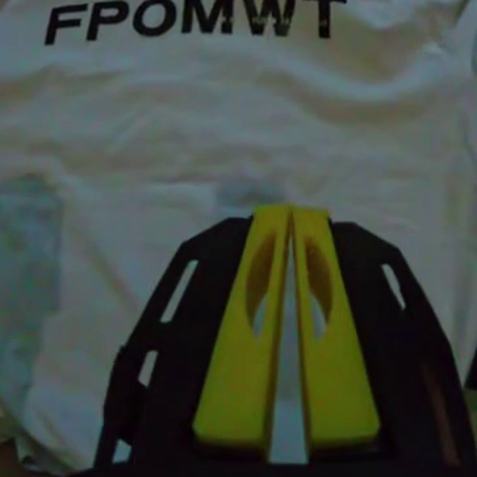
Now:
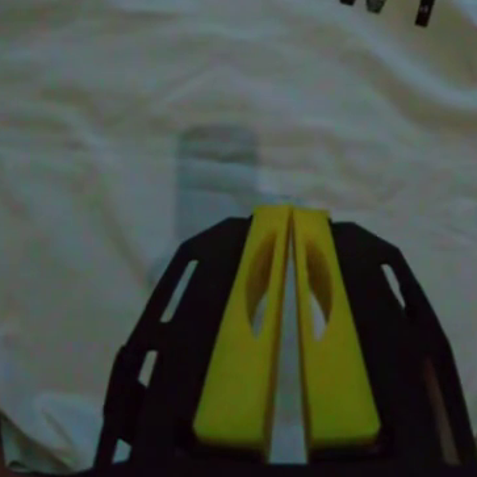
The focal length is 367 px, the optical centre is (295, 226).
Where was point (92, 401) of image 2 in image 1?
[92, 403]
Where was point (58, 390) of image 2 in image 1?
[61, 392]
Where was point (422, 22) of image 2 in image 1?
[325, 35]
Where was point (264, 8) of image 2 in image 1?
[189, 52]
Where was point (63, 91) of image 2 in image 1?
[42, 146]
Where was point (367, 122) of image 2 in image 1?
[287, 130]
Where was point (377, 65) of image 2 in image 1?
[289, 80]
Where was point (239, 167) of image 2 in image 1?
[185, 186]
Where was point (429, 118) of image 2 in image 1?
[343, 116]
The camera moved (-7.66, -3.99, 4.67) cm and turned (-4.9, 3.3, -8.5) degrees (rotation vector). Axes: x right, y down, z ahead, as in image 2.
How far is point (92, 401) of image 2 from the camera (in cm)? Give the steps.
Match in image 1: (92, 403)
Lens distortion: too large to triangulate
Estimated depth ≈ 28.2 cm
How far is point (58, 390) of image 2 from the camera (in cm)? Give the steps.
Match in image 1: (61, 392)
Lens distortion: too large to triangulate
Estimated depth ≈ 27.5 cm
